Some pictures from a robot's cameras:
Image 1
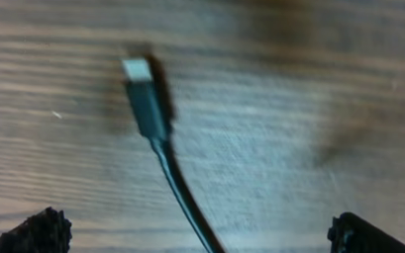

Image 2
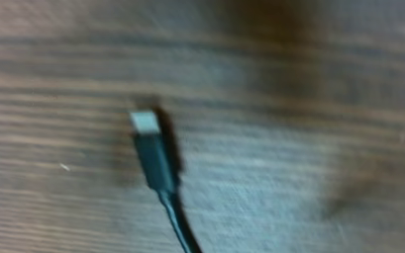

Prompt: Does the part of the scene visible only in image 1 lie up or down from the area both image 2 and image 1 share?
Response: Down.

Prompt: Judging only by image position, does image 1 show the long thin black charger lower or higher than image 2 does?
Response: Higher.

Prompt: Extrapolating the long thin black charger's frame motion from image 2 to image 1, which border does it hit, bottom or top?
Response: Top.

